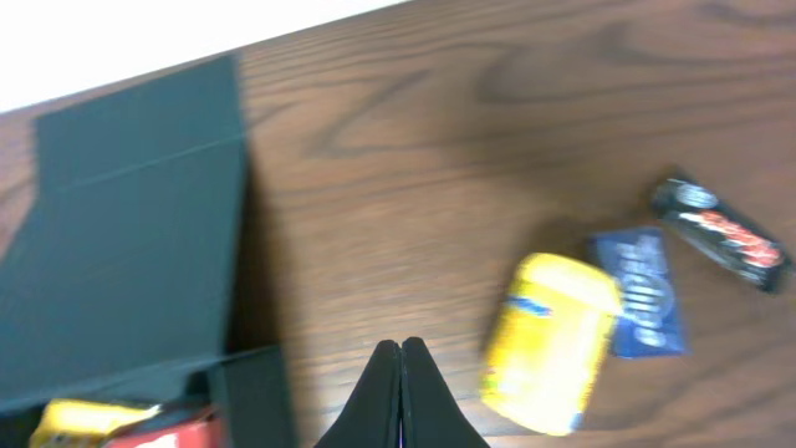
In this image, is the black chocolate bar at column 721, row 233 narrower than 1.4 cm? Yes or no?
no

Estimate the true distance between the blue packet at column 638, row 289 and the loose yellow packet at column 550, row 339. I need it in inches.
roughly 2.8 in

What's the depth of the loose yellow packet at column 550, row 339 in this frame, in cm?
The camera is 21.8 cm from the loose yellow packet at column 550, row 339.

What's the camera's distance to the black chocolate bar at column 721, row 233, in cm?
About 24.6 cm from the camera.

